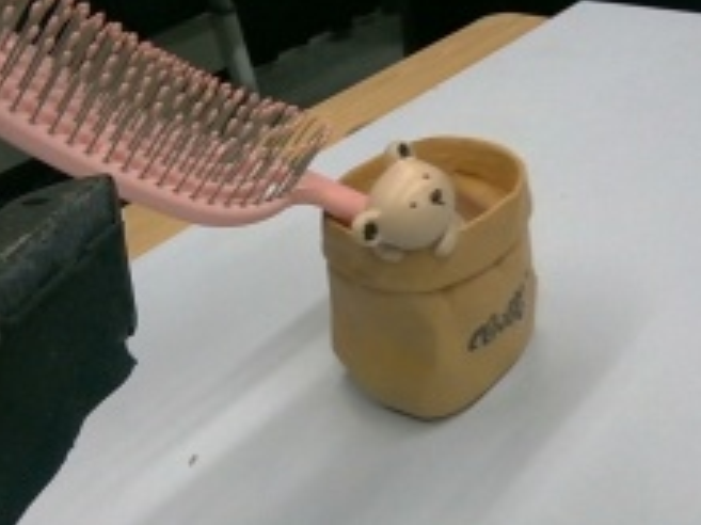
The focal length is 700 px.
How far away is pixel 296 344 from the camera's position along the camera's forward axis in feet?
1.023

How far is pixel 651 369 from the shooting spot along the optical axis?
0.852 feet

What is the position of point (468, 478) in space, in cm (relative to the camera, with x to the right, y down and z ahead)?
(4.1, 7.4, 23.9)

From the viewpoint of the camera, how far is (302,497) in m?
0.246

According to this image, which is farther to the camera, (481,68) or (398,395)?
(481,68)

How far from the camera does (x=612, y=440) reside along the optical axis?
0.239 m

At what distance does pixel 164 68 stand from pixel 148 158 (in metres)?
0.027

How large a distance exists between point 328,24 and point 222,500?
2.509m

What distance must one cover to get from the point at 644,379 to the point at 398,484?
0.101 meters

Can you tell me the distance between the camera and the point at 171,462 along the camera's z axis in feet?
0.891

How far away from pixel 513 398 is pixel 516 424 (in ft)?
0.039

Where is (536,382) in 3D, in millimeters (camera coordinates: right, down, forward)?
(72, 46, 266)

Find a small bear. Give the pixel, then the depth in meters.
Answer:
(404, 200), 0.203 meters

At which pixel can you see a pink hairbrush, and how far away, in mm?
(94,84), 184 mm

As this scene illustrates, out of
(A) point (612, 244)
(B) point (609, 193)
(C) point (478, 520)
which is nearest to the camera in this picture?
(C) point (478, 520)

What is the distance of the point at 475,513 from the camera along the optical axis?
22.8 centimetres

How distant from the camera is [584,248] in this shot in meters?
0.325

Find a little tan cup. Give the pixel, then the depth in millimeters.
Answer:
[436,276], 225 millimeters

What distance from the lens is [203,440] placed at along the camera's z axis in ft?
0.909

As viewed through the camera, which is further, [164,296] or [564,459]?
[164,296]
